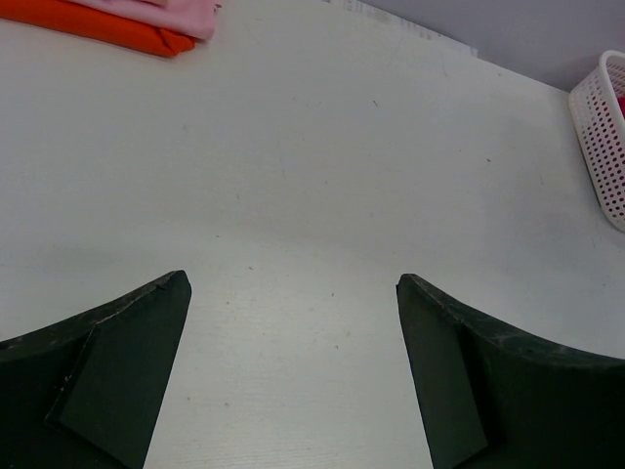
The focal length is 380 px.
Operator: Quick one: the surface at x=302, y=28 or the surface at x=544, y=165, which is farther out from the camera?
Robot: The surface at x=544, y=165
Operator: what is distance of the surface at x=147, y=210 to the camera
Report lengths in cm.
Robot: 38.1 cm
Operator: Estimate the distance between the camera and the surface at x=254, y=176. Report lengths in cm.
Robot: 43.6 cm
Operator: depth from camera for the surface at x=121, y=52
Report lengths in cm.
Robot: 42.8 cm
